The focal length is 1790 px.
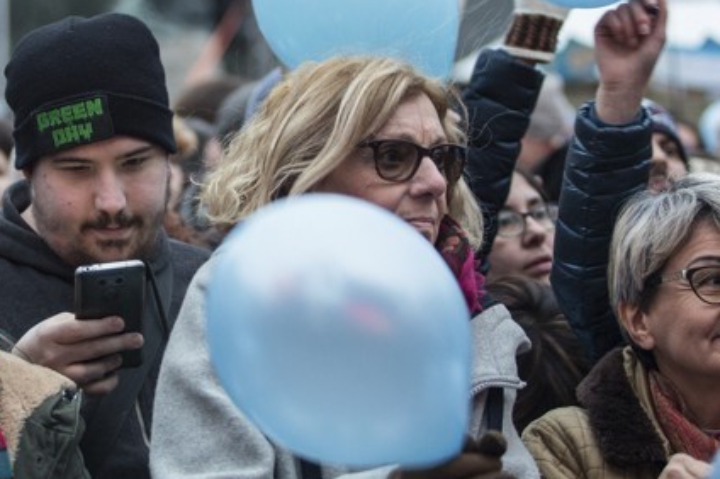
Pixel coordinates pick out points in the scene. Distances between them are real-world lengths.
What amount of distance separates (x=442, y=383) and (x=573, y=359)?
166cm

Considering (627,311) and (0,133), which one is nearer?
(627,311)

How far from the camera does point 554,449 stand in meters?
3.03

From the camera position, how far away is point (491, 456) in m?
2.33

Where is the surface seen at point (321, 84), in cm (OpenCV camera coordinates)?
(-6, -25, 290)

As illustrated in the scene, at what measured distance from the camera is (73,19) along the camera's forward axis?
3.47m

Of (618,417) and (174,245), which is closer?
(618,417)

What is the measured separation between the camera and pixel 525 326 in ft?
12.5

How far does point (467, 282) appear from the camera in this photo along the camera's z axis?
2771 mm

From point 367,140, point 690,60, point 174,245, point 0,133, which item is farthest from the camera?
point 690,60

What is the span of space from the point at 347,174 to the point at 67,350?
554mm

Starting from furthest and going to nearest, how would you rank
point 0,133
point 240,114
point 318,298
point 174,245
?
point 0,133, point 240,114, point 174,245, point 318,298

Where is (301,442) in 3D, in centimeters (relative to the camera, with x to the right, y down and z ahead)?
(-7, 24, 216)

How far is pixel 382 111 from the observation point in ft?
9.27

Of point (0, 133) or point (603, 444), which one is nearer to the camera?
point (603, 444)

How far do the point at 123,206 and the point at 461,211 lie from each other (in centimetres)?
64

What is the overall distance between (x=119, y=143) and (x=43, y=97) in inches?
6.5

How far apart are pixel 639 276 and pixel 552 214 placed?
1.72 meters

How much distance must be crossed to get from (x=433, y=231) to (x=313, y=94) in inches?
11.6

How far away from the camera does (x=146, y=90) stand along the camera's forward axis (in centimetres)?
329

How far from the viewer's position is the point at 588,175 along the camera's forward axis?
327cm

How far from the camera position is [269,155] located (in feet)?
9.37

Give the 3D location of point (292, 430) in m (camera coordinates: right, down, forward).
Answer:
(-0.08, 0.23, 2.15)
